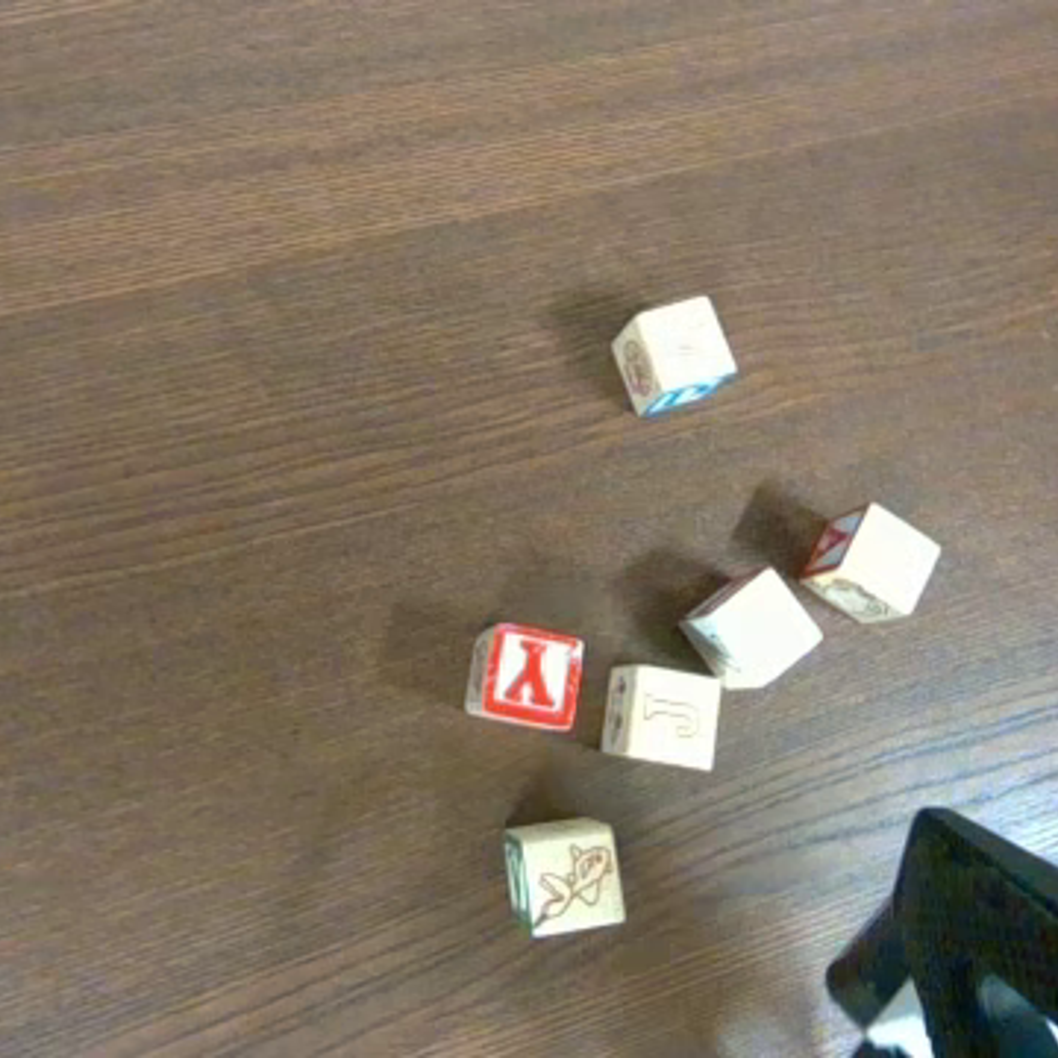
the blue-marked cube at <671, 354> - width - 4 cm
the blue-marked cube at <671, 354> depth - 34 cm
